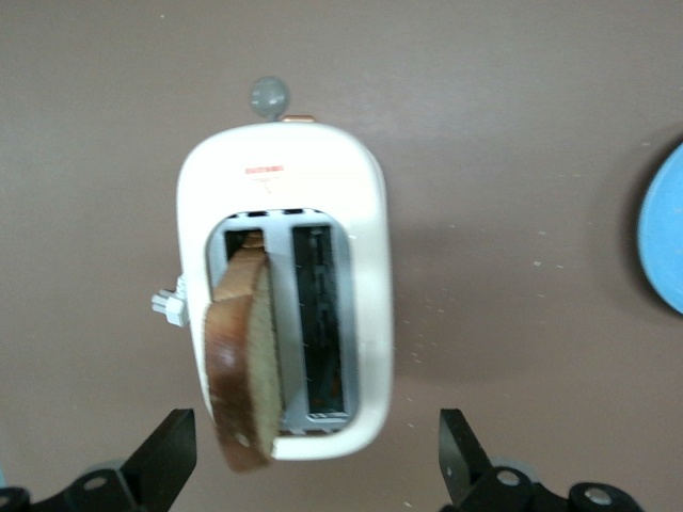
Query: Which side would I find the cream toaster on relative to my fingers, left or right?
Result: Left
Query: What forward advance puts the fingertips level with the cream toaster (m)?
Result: 0.081 meters
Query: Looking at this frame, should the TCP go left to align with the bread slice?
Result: Yes
